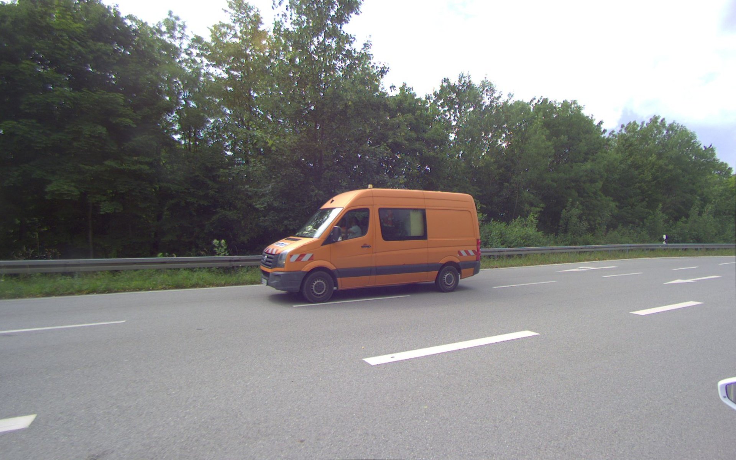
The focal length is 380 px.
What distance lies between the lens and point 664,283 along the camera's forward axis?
11361 mm

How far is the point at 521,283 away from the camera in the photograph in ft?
36.9

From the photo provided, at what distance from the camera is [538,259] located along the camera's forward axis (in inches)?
728

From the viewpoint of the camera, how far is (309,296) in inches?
347

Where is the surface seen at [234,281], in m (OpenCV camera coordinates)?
(-3.96, 1.35, 10.96)

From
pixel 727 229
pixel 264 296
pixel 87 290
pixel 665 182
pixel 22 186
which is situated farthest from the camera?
pixel 665 182

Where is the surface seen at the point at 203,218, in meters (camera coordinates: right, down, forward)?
(-8.09, -0.66, 18.25)

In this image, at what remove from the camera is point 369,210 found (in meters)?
8.86

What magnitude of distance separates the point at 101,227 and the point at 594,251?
26.7 m

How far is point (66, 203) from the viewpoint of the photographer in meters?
15.6

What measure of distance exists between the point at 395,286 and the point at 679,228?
2964cm

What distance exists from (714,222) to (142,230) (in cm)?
4351

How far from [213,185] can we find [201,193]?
0.83 metres

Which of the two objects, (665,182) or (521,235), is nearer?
(521,235)

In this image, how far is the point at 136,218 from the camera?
20.5 meters

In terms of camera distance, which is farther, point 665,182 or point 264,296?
point 665,182

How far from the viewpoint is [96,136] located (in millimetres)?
13800

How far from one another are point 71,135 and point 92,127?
103 cm

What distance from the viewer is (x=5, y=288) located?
27.9ft

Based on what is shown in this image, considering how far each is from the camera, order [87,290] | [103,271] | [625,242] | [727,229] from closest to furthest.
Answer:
1. [87,290]
2. [103,271]
3. [625,242]
4. [727,229]

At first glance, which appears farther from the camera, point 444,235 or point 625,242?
point 625,242

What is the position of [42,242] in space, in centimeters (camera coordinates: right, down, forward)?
(-1417, 39, 1628)

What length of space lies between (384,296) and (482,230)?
3.70 metres
